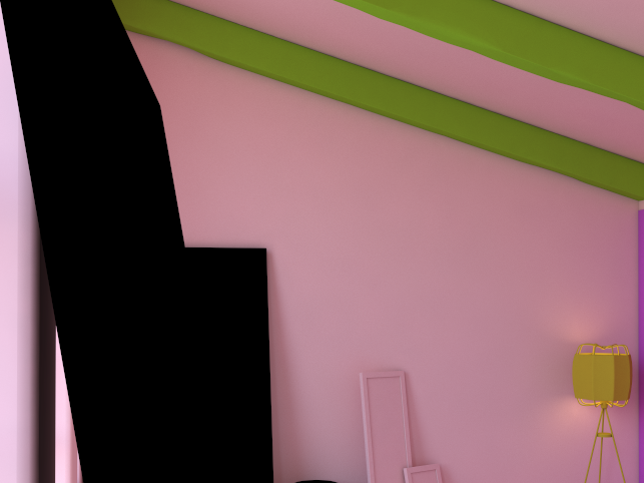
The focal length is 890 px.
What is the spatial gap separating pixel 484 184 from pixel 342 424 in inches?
86.9

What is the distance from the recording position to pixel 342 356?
6.75 metres

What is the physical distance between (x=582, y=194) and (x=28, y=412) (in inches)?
268

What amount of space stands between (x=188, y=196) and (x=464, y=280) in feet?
7.40

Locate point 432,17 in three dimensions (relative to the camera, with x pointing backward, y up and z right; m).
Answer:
(-5.10, 1.25, 0.62)

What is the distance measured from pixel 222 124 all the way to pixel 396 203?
4.80 ft

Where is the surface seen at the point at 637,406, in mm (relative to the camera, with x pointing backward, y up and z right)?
(-7356, -1367, 2614)

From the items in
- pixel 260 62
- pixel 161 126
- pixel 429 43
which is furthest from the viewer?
pixel 260 62

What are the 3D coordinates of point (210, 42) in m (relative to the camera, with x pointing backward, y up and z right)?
(-6.54, 1.44, -0.81)

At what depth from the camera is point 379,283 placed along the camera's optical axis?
22.5 ft

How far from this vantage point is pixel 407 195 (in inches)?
275

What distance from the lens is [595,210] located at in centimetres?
739

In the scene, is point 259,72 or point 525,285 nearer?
point 259,72

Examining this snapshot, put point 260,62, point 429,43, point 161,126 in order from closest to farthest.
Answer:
point 161,126
point 429,43
point 260,62

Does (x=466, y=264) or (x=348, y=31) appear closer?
(x=348, y=31)

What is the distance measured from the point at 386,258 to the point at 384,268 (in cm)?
8

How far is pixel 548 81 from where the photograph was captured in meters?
6.19

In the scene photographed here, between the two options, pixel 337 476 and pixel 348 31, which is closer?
pixel 348 31

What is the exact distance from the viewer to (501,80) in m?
6.39

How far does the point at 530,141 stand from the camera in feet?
23.4

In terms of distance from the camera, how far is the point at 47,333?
128 cm

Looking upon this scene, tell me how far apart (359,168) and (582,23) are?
7.16 ft

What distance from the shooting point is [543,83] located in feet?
20.5
